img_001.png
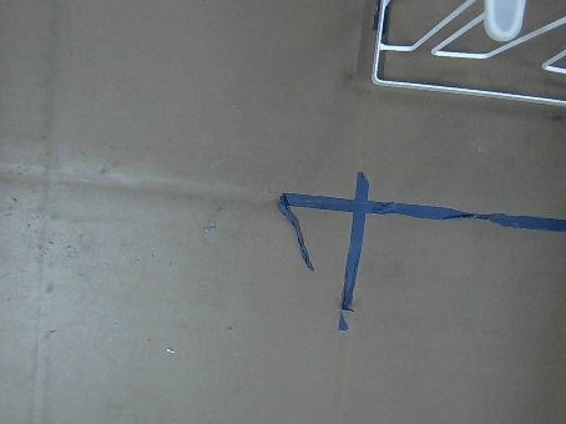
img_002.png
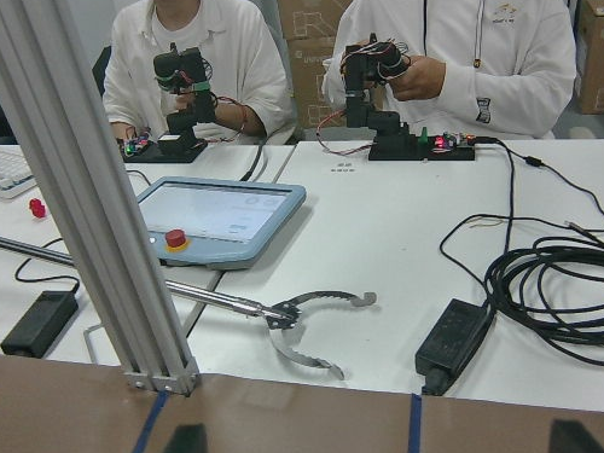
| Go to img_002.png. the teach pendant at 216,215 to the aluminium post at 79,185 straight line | 471 mm. |
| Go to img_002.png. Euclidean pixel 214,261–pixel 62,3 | 472 mm. |
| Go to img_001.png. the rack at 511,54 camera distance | 453 mm. |
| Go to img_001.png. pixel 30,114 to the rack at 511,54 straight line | 378 mm. |
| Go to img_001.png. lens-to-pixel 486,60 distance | 453 mm. |
